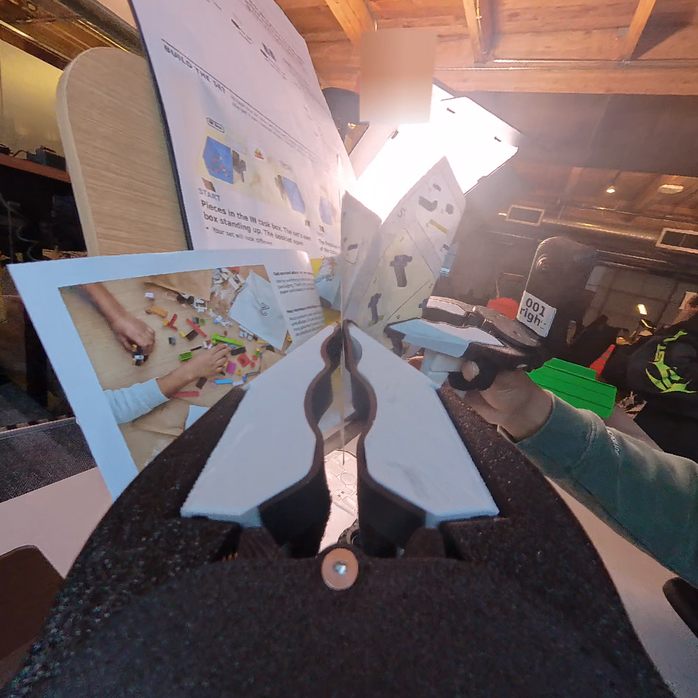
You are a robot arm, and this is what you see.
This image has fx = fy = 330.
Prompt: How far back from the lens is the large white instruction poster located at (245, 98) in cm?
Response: 24.9

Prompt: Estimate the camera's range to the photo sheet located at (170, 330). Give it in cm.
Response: 16.3

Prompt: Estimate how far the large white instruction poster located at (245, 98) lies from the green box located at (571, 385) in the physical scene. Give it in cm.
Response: 83.8

